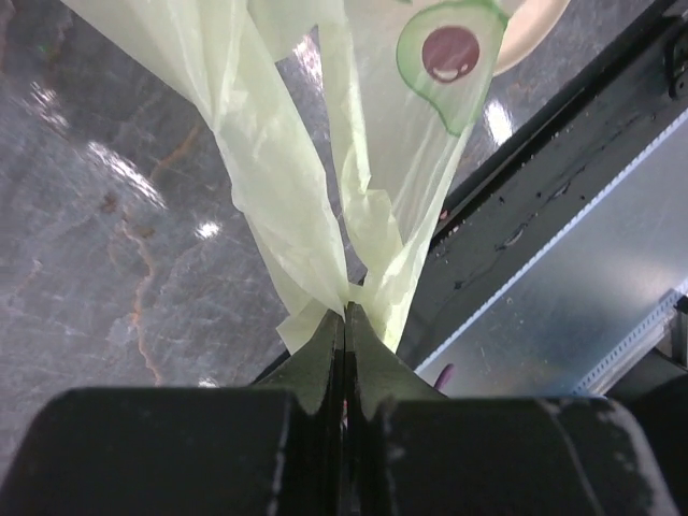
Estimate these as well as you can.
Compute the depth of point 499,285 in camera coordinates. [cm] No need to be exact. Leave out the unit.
46

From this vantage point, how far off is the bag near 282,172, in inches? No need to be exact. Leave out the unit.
7

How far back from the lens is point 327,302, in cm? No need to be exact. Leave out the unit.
15

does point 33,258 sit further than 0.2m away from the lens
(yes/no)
yes

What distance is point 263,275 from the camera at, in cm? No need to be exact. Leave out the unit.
32

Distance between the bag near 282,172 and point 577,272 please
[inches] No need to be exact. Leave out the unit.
19

